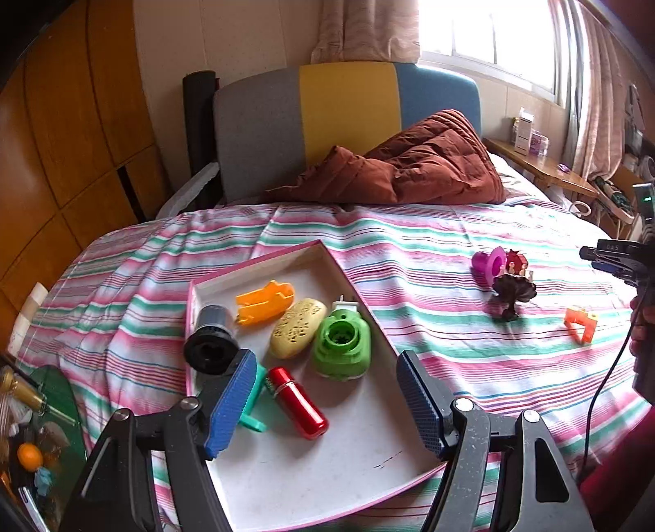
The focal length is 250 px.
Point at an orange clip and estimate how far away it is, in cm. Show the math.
Location: (266, 301)
Edge pixels: (237, 316), (294, 289)
Size in the image = √((294 - 237)² + (316 - 289)²) = 63 px
Real size ≈ 7.2 cm
Distance = focal length · real size / size in the image = 250 · 7.2 / 63 = 28.6 cm
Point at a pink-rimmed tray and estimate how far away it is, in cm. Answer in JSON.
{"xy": [328, 483], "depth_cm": 15.7}
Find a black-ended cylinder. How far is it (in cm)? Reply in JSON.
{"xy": [211, 346], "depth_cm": 21.9}
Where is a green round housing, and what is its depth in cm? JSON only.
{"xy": [342, 344], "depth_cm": 20.5}
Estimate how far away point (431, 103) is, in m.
0.734
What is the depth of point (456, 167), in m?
0.472
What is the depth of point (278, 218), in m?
0.447
